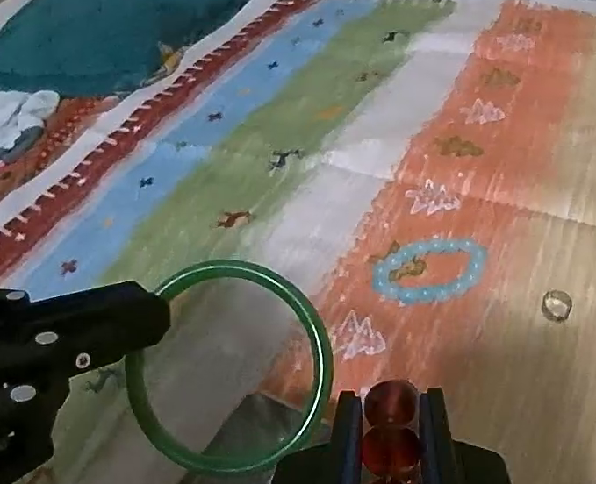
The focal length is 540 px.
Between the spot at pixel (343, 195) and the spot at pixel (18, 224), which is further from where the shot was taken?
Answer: My answer is the spot at pixel (18, 224).
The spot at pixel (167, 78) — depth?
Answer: It's 69.2cm away.
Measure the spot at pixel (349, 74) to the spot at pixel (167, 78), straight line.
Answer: That's roughly 26.4cm.
